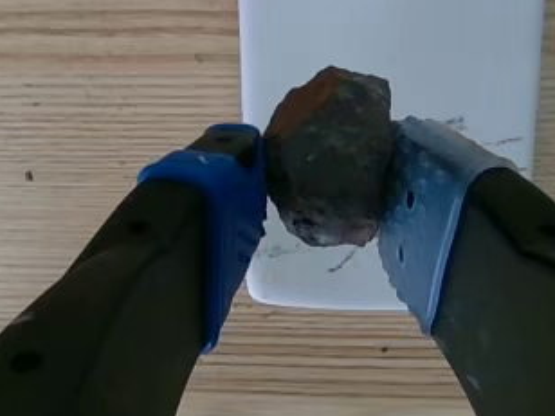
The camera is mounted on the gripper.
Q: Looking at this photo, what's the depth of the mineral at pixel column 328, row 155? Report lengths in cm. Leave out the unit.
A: 12.5
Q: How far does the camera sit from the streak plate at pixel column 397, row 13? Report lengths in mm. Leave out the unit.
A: 141
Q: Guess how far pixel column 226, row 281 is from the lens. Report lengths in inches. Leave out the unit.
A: 4.8
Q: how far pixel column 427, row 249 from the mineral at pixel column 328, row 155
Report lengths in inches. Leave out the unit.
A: 0.9
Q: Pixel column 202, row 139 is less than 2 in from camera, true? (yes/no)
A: no
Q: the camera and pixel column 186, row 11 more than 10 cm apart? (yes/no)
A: yes
